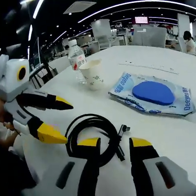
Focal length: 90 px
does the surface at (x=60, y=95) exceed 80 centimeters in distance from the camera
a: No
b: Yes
a
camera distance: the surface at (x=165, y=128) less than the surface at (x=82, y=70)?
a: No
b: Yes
b
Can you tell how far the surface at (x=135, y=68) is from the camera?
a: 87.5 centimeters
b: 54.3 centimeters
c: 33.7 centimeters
c
